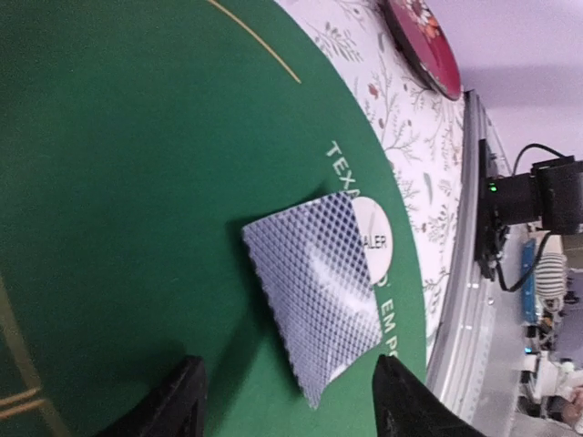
Where should a robot be, left or right of the floral table cover @ (x=417, y=125), to push it away from the side edge of the picture it's nearest?

right

Suppose the robot wants the red dish @ (x=414, y=26) dead centre in its view. Should it rotate the camera right or left?

right

